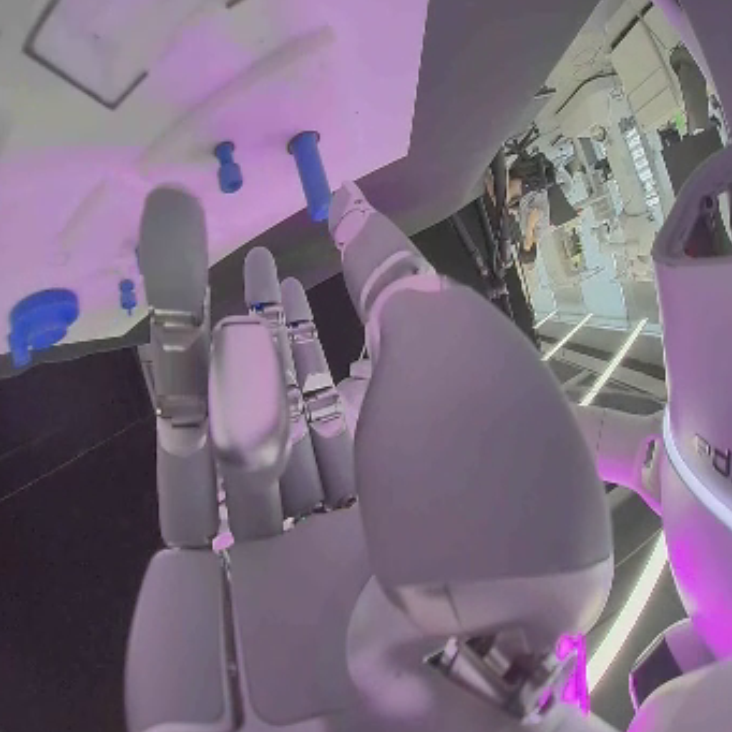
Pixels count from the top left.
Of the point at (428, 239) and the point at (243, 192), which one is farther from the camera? The point at (428, 239).
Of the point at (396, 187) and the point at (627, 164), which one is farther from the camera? The point at (627, 164).
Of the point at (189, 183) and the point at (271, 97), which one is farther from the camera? The point at (189, 183).
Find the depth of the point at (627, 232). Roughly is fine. About 2.28 m.
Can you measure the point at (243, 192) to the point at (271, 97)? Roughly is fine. About 0.08 m.
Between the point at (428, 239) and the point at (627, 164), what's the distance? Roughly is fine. About 2.96 m.
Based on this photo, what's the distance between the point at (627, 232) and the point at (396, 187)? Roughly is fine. About 3.61 m.
